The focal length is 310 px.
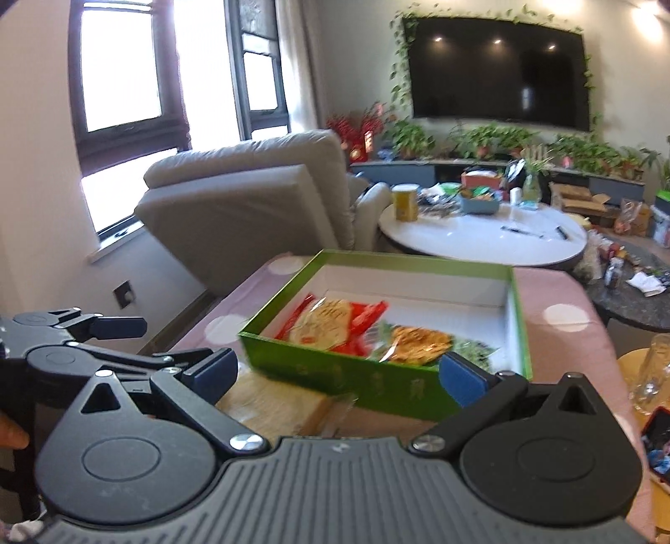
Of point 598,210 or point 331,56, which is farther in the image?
point 331,56

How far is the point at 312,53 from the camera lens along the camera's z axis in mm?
2035

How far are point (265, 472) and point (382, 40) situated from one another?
2.81m

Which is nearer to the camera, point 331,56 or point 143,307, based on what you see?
point 143,307

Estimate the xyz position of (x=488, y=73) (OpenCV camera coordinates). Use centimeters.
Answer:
(118.2, -164.3, 184.9)

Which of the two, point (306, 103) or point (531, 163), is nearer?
point (531, 163)

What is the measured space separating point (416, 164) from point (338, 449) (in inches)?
96.79

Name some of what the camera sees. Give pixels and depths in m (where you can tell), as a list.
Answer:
- dark marble table (637, 293)
- round white table (482, 239): 0.848 m
- red packet (331, 327): 0.320 m
- glass (653, 373)
- green packet (419, 343): 0.282 m
- tan packet (272, 402): 0.273 m

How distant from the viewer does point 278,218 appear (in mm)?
658

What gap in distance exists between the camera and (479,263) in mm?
376

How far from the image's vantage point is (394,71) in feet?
6.87

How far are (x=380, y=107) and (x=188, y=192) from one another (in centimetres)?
202.9

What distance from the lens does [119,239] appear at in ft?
3.06

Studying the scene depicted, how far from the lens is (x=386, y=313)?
1.366ft

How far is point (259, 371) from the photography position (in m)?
0.31

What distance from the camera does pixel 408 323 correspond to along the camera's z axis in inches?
15.39

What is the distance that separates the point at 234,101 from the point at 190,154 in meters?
1.30

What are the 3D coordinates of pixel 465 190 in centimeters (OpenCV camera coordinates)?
(49.7, -35.0, 111.1)
